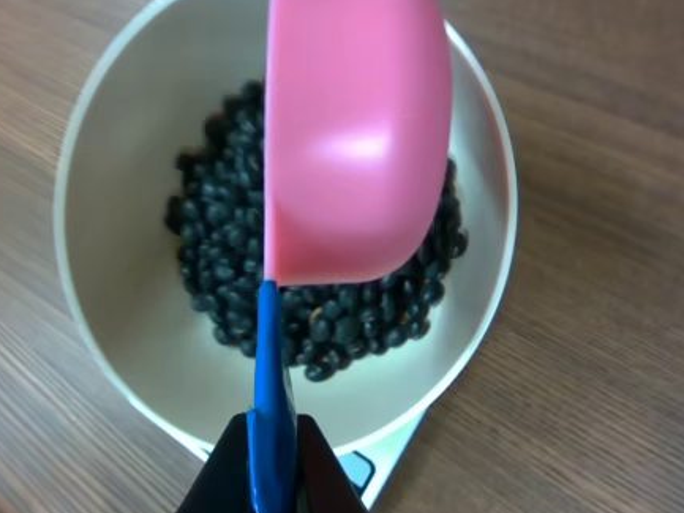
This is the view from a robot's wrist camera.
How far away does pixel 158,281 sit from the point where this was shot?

8.9 inches

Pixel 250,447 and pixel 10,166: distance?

14.2 inches

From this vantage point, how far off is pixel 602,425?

9.2 inches

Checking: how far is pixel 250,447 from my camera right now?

2.8 inches

